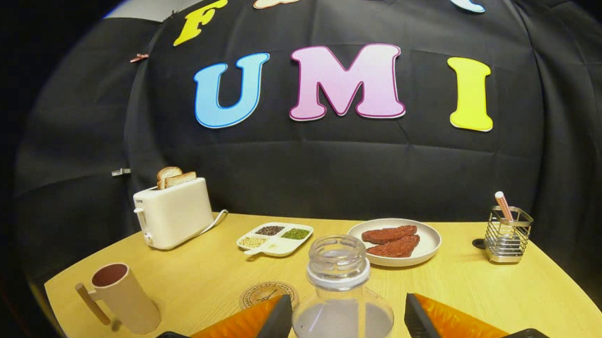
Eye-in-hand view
Query: How far does the camera sit from the bottle located at (342,325)?
(A) 9.5 centimetres
(B) 15.0 centimetres
Result: A
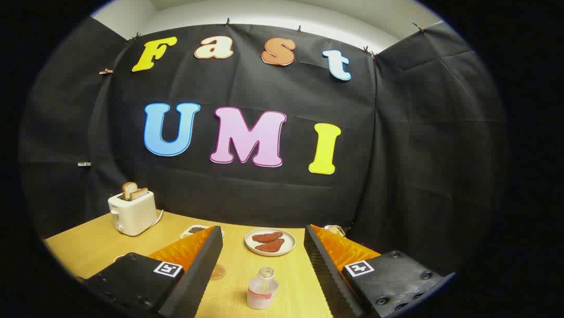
Query: How far does the camera sit from pixel (398,212)?
(A) 42.1 centimetres
(B) 68.1 centimetres
(C) 110.4 centimetres
(D) 26.0 centimetres
Result: B
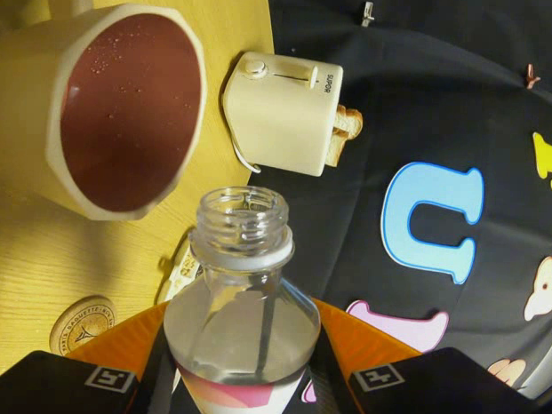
Query: How far does the camera sit from pixel (215,353)?
(A) 9.4 centimetres
(B) 19.4 centimetres
(C) 40.3 centimetres
(D) 4.5 centimetres
Result: A
